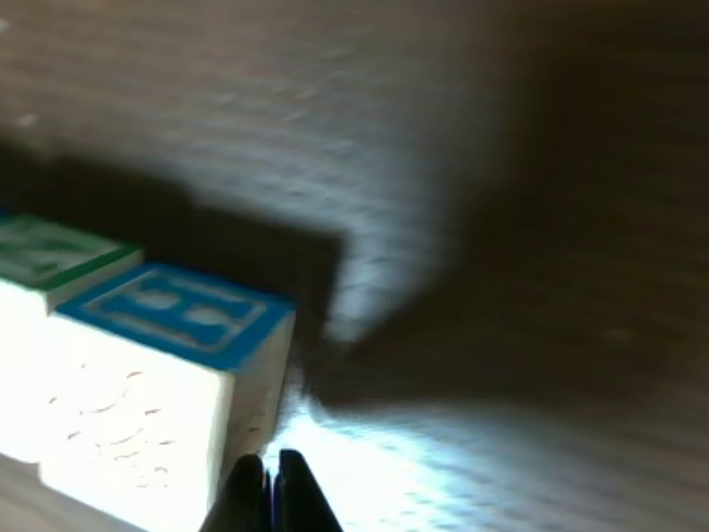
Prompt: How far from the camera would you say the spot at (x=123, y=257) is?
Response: approximately 0.100 m

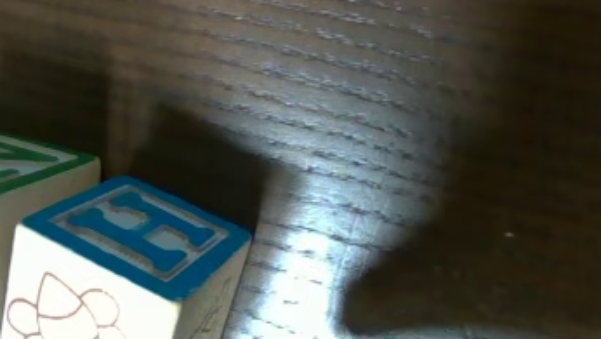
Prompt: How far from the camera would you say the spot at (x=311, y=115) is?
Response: approximately 0.096 m

